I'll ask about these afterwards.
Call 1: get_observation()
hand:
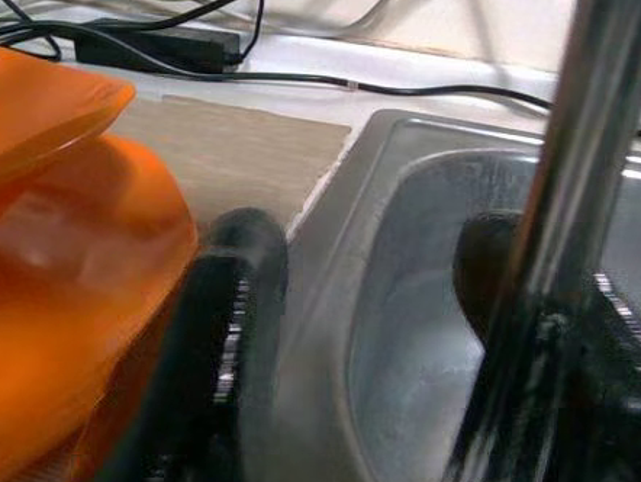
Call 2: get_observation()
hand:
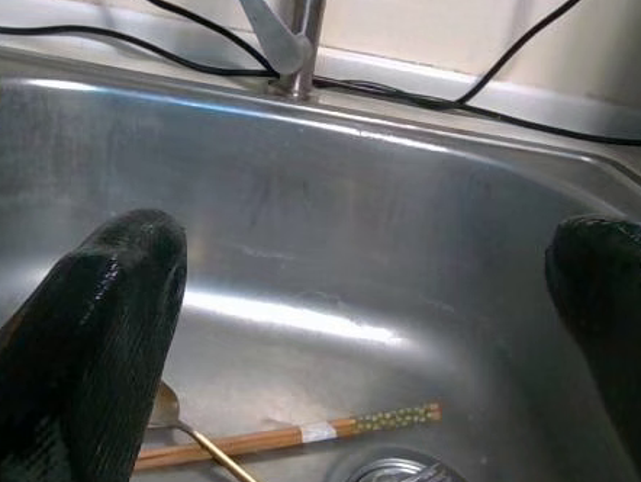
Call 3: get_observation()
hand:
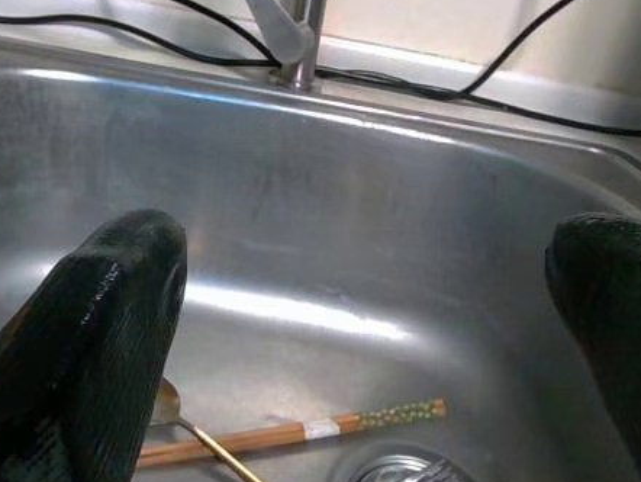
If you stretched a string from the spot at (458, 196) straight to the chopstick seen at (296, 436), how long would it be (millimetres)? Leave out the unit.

210

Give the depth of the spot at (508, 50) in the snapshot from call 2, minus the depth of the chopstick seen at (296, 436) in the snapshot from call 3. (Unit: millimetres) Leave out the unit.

85

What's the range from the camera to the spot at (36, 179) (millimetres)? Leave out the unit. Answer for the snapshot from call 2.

441

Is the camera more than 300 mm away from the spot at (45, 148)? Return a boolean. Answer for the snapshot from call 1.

False

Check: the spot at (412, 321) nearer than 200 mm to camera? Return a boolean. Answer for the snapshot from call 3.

False

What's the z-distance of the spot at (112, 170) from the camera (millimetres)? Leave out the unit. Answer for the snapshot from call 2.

456

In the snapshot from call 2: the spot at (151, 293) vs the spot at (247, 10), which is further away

spot at (247, 10)

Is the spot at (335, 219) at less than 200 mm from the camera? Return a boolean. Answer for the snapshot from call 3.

False

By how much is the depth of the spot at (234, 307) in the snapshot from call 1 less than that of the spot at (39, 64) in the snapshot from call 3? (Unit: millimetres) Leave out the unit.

348

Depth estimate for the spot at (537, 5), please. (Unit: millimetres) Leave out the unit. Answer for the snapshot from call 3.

504

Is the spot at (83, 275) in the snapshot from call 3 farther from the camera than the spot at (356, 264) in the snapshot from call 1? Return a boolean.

False

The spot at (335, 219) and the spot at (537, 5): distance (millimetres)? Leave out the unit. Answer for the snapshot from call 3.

264

